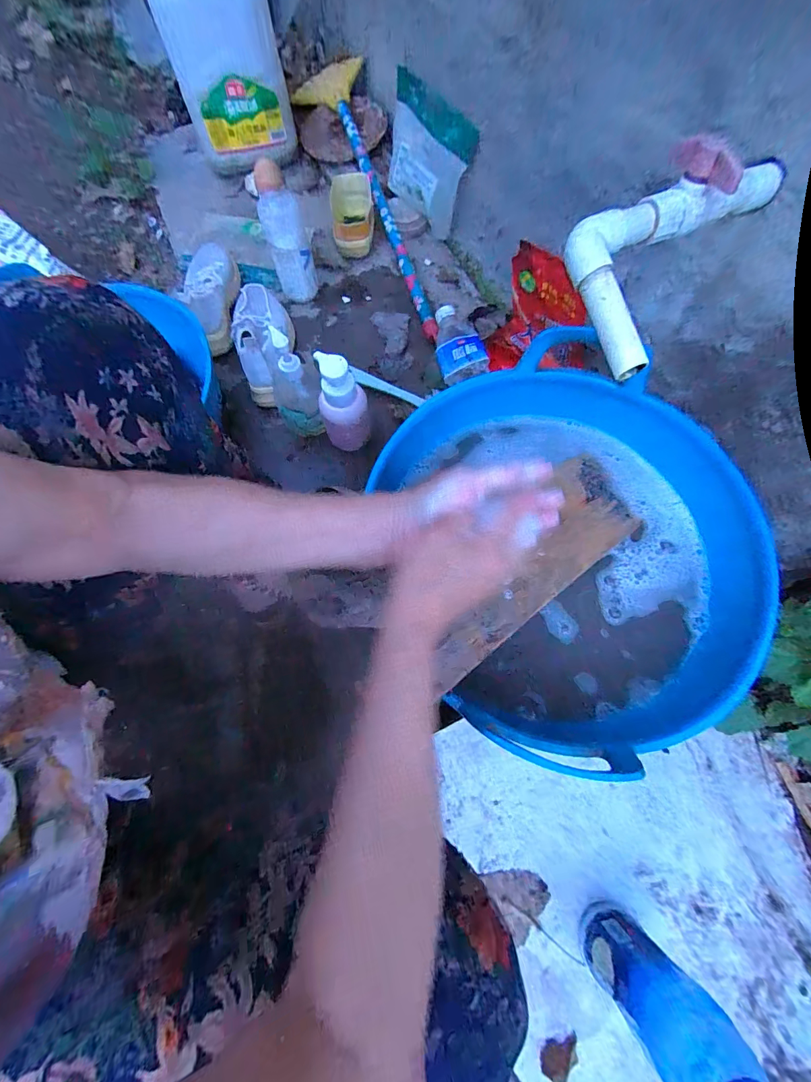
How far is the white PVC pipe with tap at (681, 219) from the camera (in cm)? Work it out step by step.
Edge pixels: (779, 160), (613, 378)
Real span: about 22.2 cm
Span in the image = sqrt((779 - 613)^2 + (378 - 160)^2) = 274 px
Focal length: about 400 px
Depth = focal length * real span / span in the image = 400 * 22.2 / 274 = 32.4 cm
